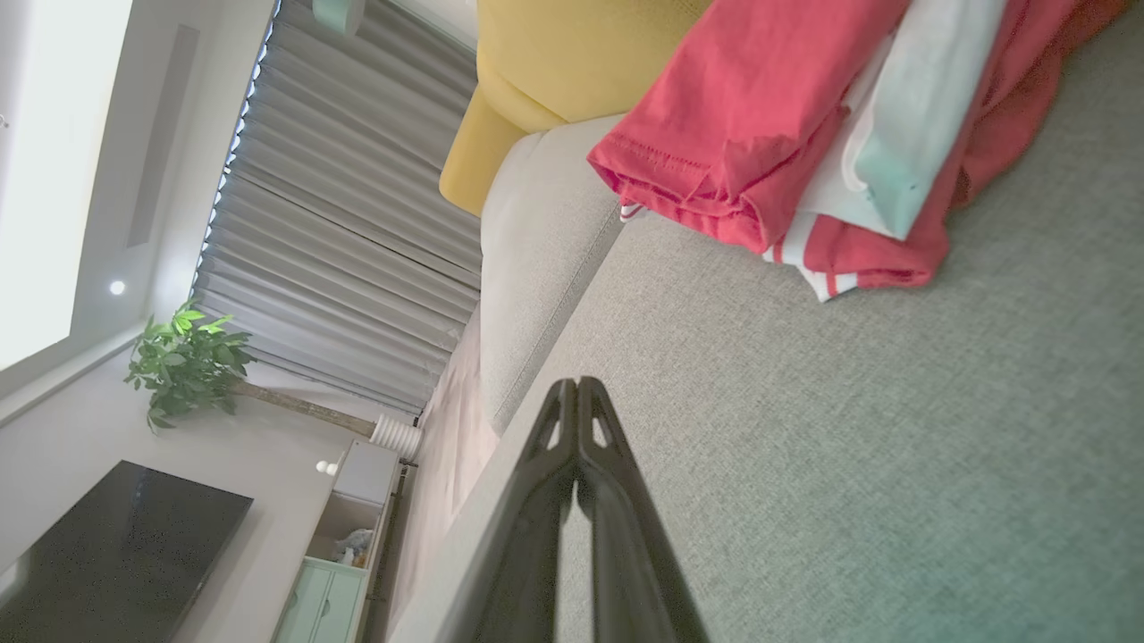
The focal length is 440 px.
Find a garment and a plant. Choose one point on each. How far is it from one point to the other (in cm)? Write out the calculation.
Garment: pixel (786, 144), depth ~ 13.6 cm
Plant: pixel (183, 362), depth ~ 268.3 cm
Gap in the image plane ~ 250.0 cm
Depth gap = 268.3 - 13.6 = 254.7 cm
Distance = sqrt(gap in the image plane**2 + depth gap**2) = sqrt(250.0**2 + 254.7**2) = 356.9 cm
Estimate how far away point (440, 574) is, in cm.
45.1
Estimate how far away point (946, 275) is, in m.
0.129
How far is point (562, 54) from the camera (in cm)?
76.4
